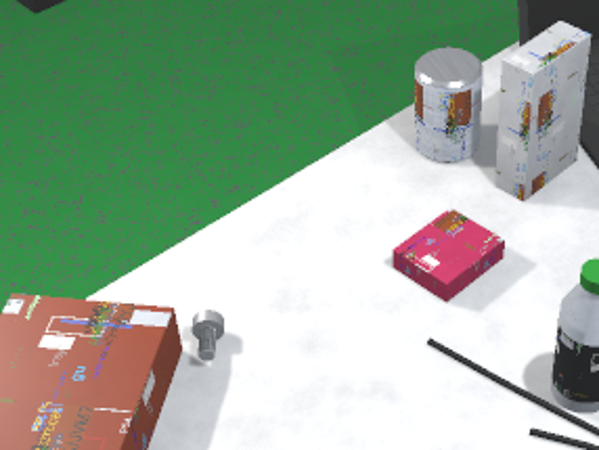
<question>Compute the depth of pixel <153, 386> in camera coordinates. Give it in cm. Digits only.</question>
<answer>104</answer>
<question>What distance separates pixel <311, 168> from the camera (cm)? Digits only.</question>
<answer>132</answer>
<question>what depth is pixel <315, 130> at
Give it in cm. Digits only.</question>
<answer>290</answer>
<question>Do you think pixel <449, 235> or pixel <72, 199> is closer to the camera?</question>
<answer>pixel <449, 235></answer>
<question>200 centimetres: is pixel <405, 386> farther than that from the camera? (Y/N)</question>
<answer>N</answer>
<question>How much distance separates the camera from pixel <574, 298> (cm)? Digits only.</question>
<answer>97</answer>
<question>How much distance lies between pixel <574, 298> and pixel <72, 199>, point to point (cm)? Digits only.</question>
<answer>195</answer>
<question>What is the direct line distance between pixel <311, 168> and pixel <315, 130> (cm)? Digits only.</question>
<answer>159</answer>
